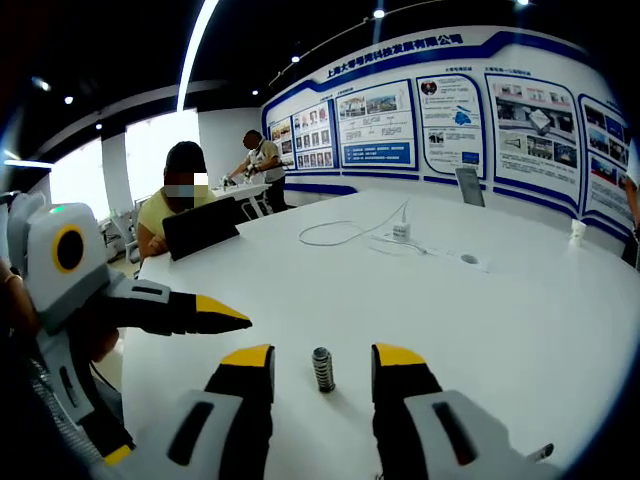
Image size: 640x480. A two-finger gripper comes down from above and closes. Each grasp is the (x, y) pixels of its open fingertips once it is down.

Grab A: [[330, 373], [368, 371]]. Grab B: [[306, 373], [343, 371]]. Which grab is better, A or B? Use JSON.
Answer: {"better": "B", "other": "finger_hits_object"}

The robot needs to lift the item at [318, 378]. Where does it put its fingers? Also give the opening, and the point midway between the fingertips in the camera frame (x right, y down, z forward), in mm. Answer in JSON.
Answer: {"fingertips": [[307, 360], [342, 386]], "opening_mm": 43, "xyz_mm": [0, 108, 158]}

